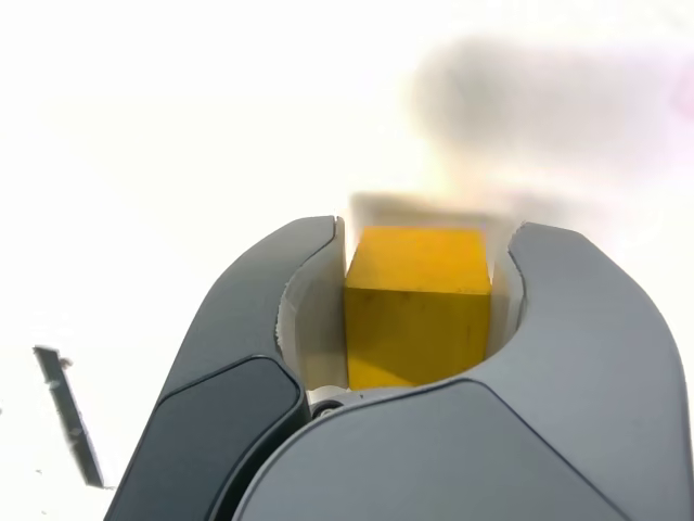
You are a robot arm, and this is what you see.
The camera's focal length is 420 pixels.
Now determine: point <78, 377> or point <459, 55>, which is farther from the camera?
point <78, 377>
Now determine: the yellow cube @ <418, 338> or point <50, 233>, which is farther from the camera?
point <50, 233>
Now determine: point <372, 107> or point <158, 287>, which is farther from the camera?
point <158, 287>
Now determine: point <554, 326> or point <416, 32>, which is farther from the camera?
point <416, 32>
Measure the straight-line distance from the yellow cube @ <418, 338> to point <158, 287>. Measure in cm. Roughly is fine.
about 16 centimeters
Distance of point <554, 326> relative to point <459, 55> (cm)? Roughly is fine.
about 12 centimeters
